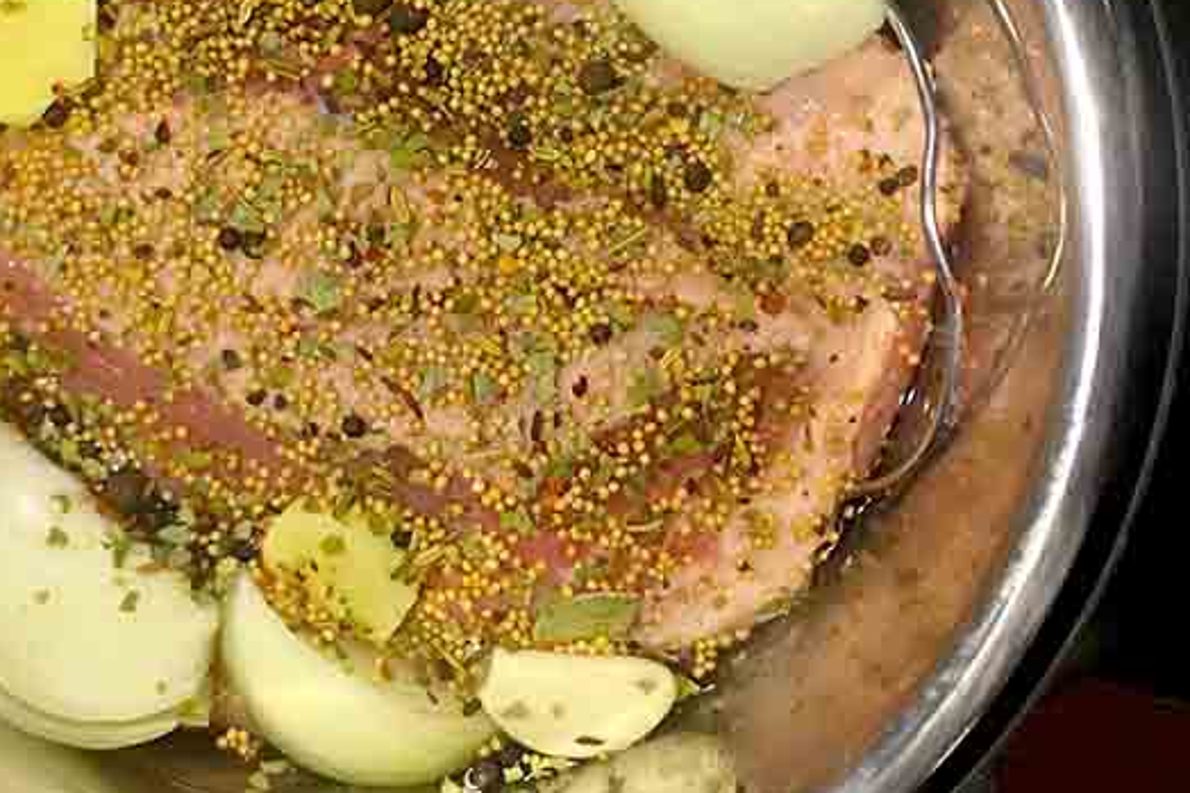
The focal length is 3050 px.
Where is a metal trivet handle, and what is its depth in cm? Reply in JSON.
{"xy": [945, 282], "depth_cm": 51.7}
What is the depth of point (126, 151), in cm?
52.1
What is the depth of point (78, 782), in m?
0.50
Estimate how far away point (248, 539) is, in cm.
52.5
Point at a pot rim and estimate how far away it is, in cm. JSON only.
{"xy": [1079, 396], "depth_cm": 44.8}
